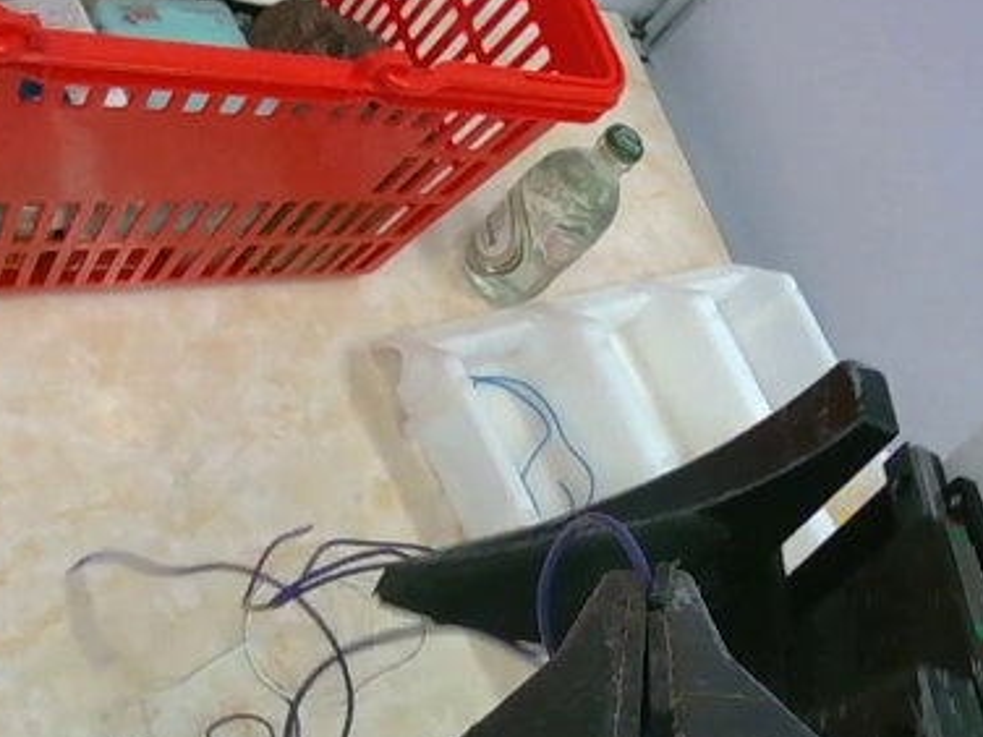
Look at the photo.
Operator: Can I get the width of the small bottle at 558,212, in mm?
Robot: 63 millimeters.
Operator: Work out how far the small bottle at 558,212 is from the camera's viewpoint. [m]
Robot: 0.667 meters.
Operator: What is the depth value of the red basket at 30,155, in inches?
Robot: 16.4 inches.
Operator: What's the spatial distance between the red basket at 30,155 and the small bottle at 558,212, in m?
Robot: 0.320 meters.
